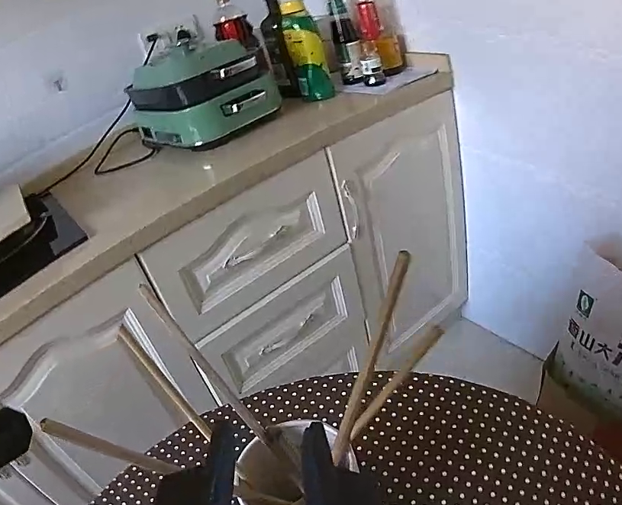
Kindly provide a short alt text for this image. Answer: A gripper's view of a kitchen counter and a polka-dot table.
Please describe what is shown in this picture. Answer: The picture shows a kitchen with pale cabinets, a green appliance and several bottles on the counter, and, in the foreground, a container of wooden sticks on a table with a brown polka-dot covering.
In three-dimensional space, how far apart are the rice bag located at (617, 341) and the surface at (164, 418)? Answer: 90.9 cm
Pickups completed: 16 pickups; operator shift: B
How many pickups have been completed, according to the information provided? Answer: 16 pickups
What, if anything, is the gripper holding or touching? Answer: Unclear; its fingers are near the container of sticks.
Which has the lower depth value, the surface at (336, 150) or the surface at (504, 458)? Answer: The surface at (504, 458)
